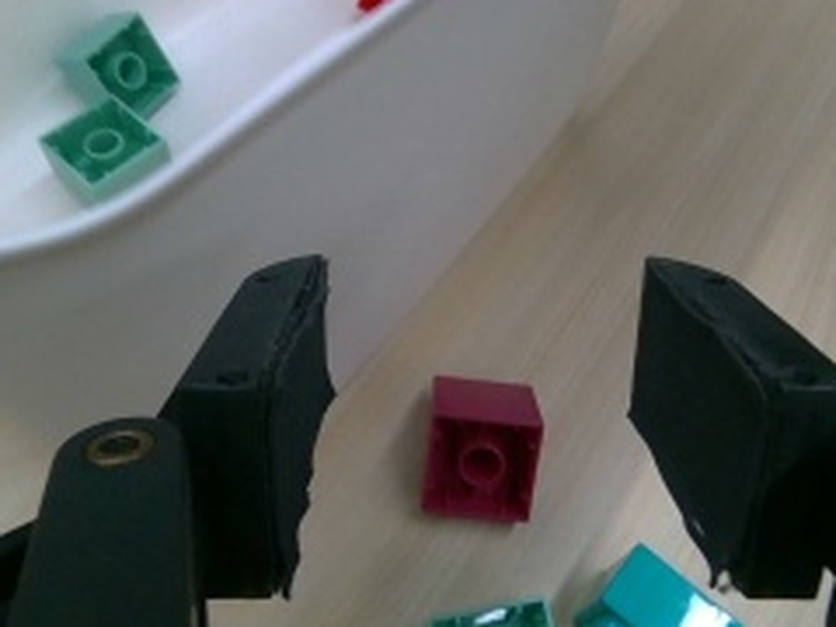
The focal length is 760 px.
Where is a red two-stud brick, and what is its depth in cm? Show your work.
Pixel: (485, 444)
Edge pixels: (477, 518), (490, 379)
Span in pixels = sqrt((490 - 477)**2 + (518 - 379)**2) = 140 px
True span ~ 4.1 cm
Depth = focal length * true span / span in pixels = 760 * 4.1 / 140 = 22.3 cm
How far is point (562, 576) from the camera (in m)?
0.22
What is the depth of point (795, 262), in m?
0.29
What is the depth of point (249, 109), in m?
0.11
